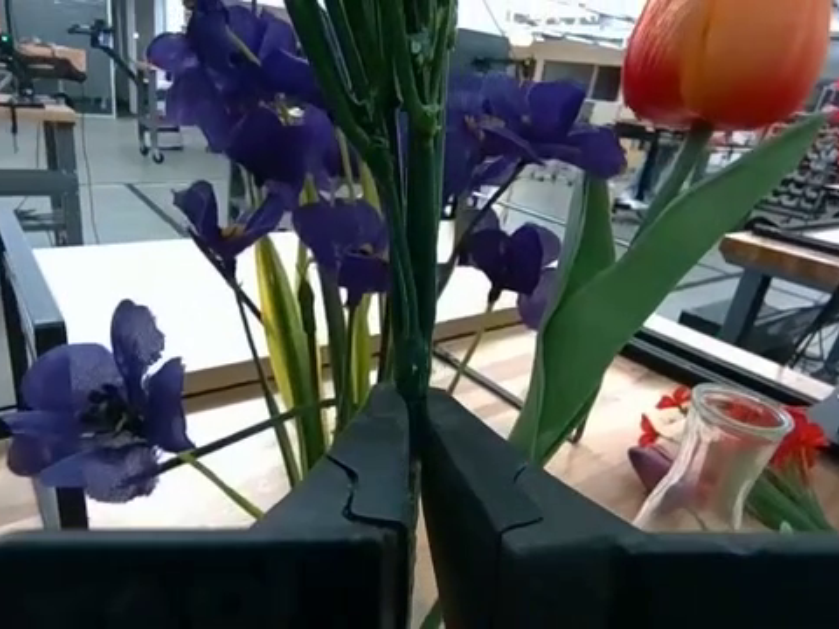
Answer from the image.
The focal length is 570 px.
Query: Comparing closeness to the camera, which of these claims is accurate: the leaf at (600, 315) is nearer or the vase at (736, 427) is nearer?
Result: The leaf is nearer
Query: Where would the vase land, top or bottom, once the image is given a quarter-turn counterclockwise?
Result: Top
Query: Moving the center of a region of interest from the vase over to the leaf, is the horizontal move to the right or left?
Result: Left
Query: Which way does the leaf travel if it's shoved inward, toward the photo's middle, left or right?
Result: Left
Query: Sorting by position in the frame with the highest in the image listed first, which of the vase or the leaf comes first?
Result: The leaf
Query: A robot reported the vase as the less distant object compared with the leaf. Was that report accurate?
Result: No
